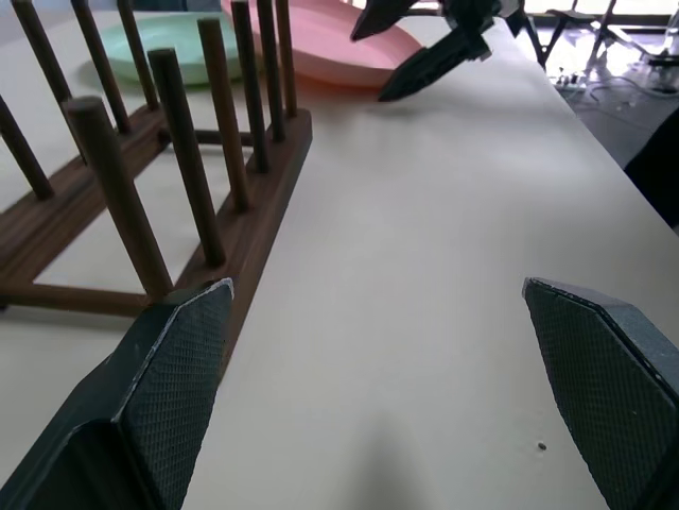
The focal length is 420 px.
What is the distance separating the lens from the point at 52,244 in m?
0.20

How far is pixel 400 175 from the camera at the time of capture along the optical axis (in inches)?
10.24

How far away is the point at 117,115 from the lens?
266mm

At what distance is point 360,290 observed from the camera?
0.18 metres

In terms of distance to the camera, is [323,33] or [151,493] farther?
[323,33]

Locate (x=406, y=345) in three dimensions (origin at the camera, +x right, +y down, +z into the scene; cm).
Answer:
(2.6, 3.4, 16.2)

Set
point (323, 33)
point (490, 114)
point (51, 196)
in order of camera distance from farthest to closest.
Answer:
point (323, 33), point (490, 114), point (51, 196)

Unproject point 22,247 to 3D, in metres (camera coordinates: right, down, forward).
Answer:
(-0.144, -0.005, 0.188)

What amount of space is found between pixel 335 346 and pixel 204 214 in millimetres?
71

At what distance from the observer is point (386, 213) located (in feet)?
0.75

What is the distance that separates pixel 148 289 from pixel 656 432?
0.415ft

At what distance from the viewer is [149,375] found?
6.3 cm

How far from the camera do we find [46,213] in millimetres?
206

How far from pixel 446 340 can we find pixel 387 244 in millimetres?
62

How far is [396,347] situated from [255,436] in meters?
0.06

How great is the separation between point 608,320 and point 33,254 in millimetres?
223

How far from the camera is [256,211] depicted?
0.20 m

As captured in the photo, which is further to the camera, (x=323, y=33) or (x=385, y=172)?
(x=323, y=33)

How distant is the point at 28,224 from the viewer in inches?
7.85

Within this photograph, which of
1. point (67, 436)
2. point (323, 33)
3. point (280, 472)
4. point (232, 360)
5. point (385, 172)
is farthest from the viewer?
point (323, 33)

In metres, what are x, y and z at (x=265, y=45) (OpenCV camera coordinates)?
(-0.039, -0.114, 0.223)

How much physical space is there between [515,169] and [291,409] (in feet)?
0.69

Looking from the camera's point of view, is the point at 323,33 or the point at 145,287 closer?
the point at 145,287
